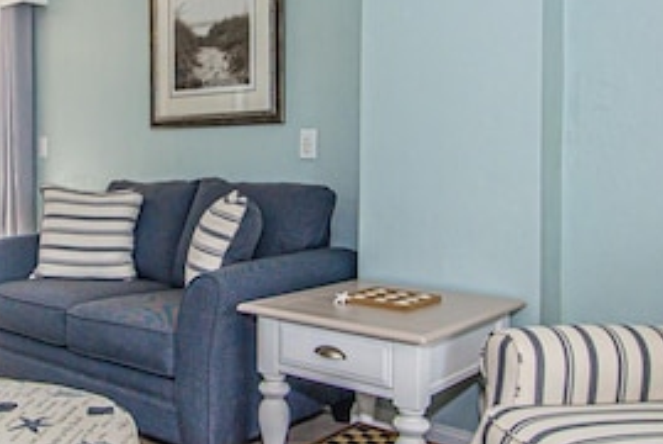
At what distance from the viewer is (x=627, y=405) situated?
1908mm

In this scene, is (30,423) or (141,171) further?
(141,171)

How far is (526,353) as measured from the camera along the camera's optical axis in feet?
6.06

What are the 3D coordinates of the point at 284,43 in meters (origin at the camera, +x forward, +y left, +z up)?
(3.21, 0.21, 0.77)

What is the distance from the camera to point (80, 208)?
3127 mm

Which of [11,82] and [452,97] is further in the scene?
[11,82]

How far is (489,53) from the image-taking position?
250 centimetres

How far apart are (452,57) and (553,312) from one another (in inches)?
35.2

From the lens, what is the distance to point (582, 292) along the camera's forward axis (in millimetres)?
2629

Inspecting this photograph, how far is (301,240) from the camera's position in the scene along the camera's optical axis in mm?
2897

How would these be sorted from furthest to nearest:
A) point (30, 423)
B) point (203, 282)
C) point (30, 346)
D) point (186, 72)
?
point (186, 72) > point (30, 346) > point (203, 282) > point (30, 423)

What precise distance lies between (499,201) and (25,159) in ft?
9.43

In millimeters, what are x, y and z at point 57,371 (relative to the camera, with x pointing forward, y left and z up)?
(2738, 1030, -559)

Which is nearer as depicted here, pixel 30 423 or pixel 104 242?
pixel 30 423

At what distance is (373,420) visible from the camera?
2750 millimetres

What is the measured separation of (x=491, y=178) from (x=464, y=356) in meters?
0.62

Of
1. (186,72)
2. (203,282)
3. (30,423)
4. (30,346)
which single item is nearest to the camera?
(30,423)

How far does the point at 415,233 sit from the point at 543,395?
942 millimetres

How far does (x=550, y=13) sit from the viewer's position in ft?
8.12

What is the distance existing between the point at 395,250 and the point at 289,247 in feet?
1.33

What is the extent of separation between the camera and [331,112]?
311cm

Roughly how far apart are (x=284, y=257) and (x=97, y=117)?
1905 millimetres

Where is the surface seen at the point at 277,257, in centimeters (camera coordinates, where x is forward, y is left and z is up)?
(267, 20, -12)
